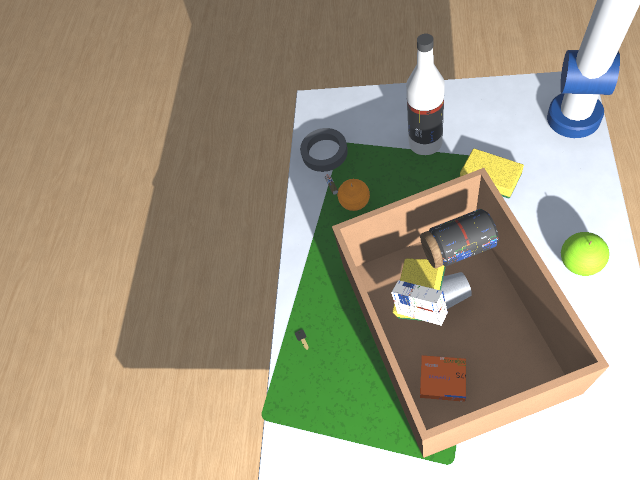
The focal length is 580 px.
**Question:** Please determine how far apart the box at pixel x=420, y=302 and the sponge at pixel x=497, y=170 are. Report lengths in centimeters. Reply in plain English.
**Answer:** Straight-line distance, the box at pixel x=420, y=302 to the sponge at pixel x=497, y=170: 41 cm.

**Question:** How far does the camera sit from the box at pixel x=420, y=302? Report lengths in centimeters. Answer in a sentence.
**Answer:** The box at pixel x=420, y=302 lies at roughly 96 cm from the camera.

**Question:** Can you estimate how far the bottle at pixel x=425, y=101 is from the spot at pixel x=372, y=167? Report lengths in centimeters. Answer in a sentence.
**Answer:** The actual distance between the spot at pixel x=372, y=167 and the bottle at pixel x=425, y=101 is close to 22 cm.

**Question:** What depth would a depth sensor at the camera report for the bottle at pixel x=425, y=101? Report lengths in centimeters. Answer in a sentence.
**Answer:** The distance between the lens and the bottle at pixel x=425, y=101 is 114 cm.

